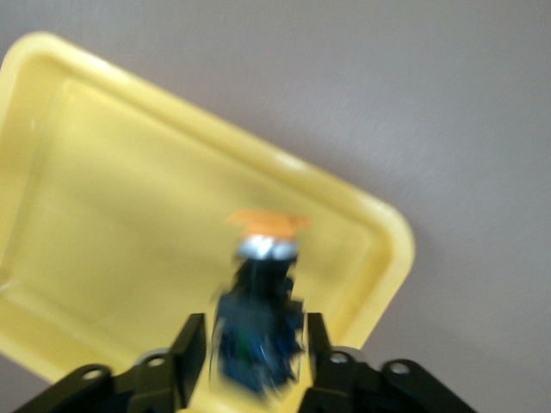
| lateral move to align with the yellow tray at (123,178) | 0.117 meters to the left |
